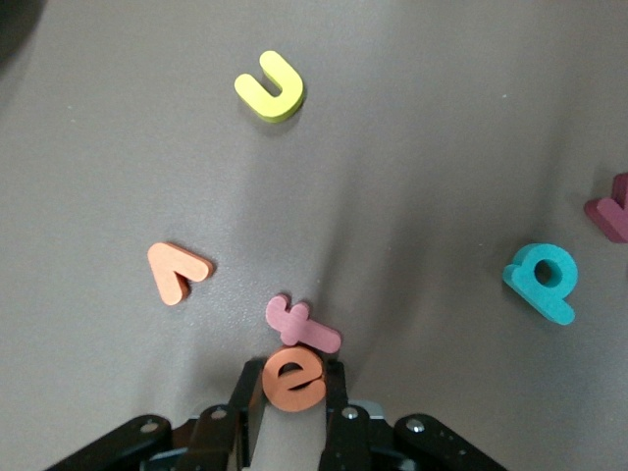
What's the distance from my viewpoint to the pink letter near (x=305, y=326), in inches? 6.0 inches
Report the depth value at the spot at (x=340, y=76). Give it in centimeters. 16.3 centimeters
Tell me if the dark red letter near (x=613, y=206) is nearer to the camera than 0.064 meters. no
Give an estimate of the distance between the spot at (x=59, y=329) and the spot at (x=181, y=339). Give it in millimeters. 52 millimeters
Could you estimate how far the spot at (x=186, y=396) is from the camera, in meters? 0.158 meters
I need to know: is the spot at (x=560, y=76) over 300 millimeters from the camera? no
